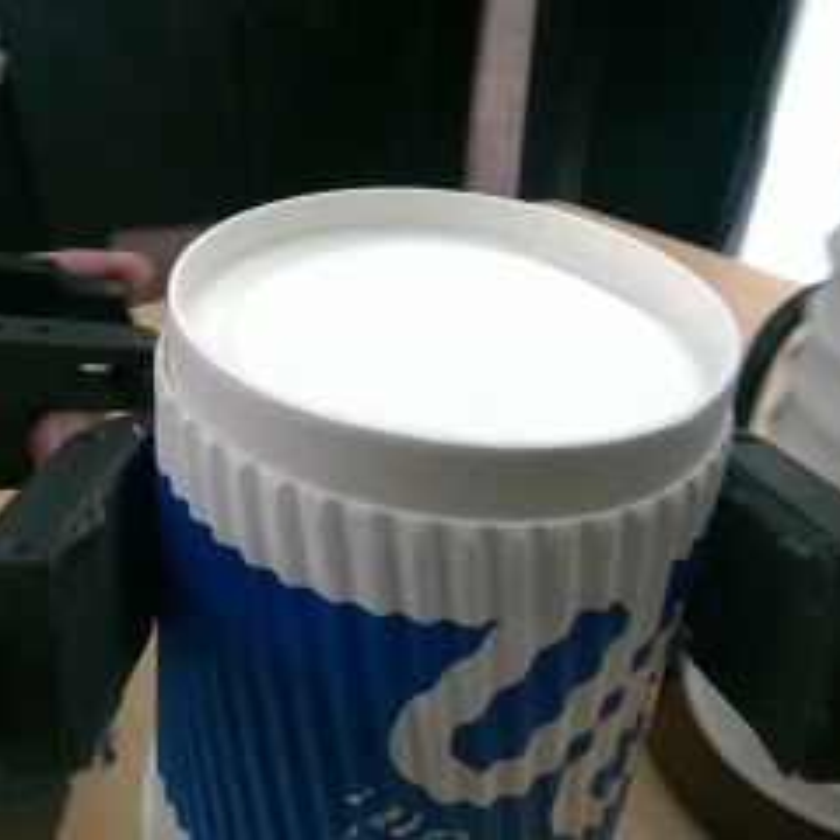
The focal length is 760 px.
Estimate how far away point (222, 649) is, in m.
0.07
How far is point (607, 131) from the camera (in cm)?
149.4
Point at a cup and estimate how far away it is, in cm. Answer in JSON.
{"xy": [425, 579], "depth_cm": 6.2}
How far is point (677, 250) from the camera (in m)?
0.55
